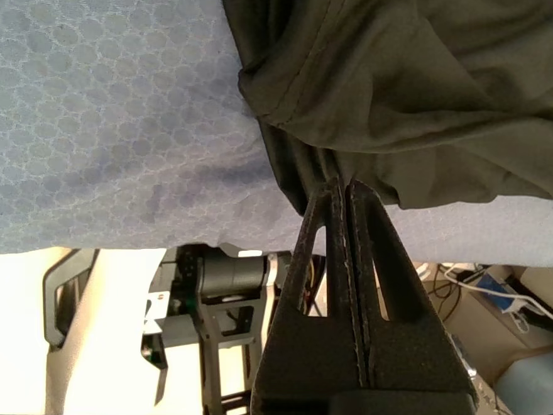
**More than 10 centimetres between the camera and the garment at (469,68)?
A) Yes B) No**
A

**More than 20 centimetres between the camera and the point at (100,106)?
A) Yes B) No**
B

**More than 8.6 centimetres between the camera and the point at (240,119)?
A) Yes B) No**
A

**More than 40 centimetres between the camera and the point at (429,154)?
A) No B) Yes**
A

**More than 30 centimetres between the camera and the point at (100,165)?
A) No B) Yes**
A

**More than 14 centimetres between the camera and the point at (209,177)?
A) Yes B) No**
A

